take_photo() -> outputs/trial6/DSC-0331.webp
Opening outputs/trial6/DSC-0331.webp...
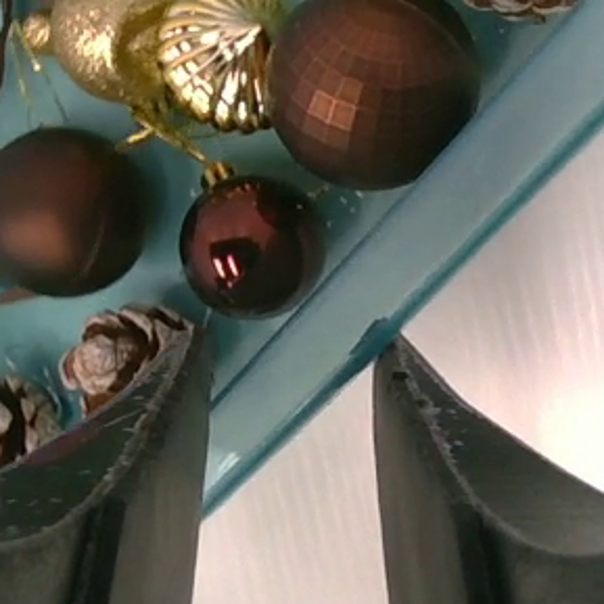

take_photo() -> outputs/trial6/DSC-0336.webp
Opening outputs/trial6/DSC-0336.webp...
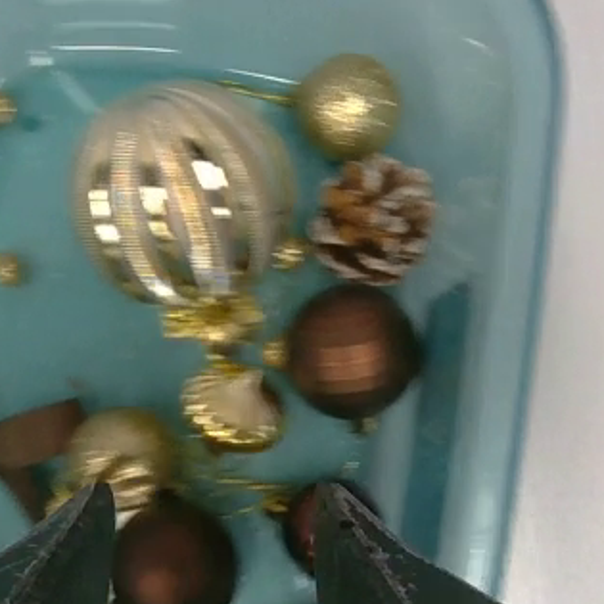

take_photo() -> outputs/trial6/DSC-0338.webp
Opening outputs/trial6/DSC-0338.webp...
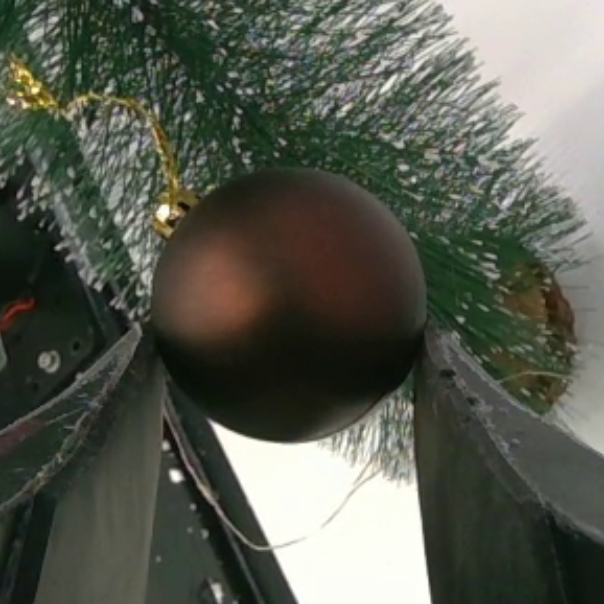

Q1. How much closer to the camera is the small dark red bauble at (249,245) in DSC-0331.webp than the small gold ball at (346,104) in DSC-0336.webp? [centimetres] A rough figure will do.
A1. 8

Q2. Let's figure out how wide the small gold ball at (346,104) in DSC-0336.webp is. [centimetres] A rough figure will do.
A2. 4

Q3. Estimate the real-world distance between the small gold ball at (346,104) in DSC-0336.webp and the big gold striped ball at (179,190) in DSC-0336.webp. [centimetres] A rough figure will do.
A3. 8

